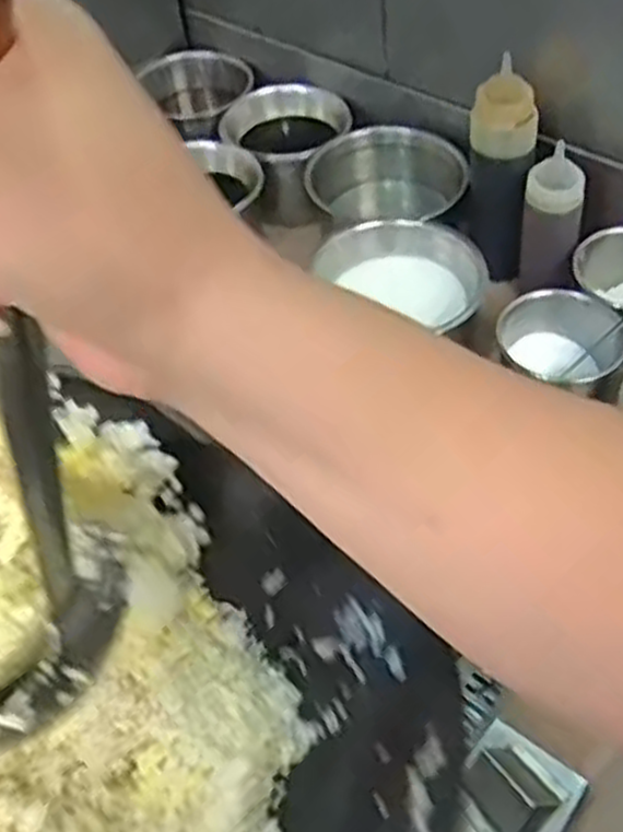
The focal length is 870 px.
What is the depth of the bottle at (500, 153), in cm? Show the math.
Opposite edges: (504, 52), (503, 282)
Actual size ≈ 24.2 cm
Size in the image = √((504 - 503)² + (282 - 52)²) = 230 px
Distance = focal length × actual size / size in the image = 870 × 24.2 / 230 = 91.5 cm
